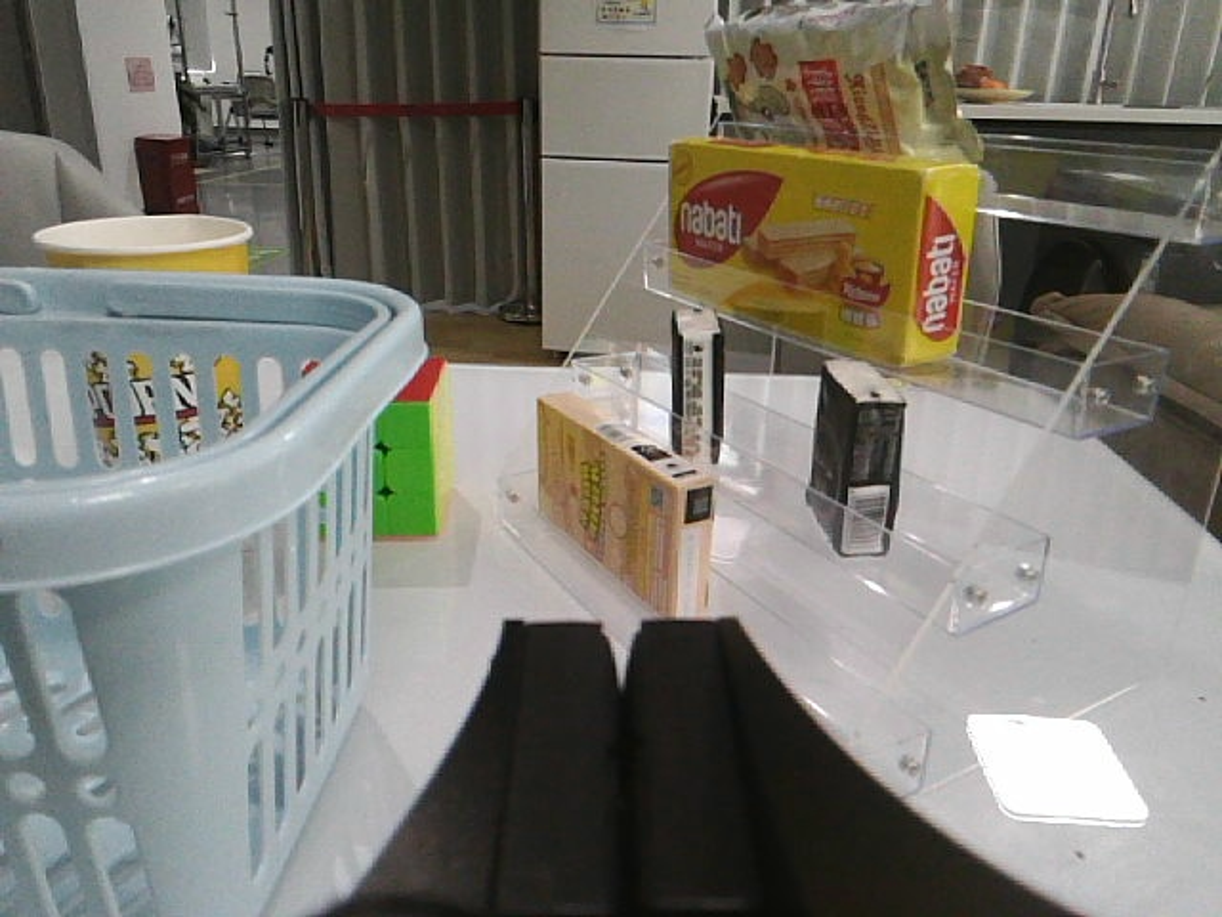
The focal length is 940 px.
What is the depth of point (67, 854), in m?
0.27
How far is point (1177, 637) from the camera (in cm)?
50.4
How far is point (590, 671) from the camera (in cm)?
10.1
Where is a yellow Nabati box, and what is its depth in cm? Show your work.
Pixel: (837, 249)
Endpoints: (808, 337), (826, 153)
Apparent span = √((826 − 808)² + (337 − 153)²) = 185 px
Actual span ≈ 9.2 cm
Depth = focal length × actual span / apparent span = 940 × 9.2 / 185 = 46.7 cm
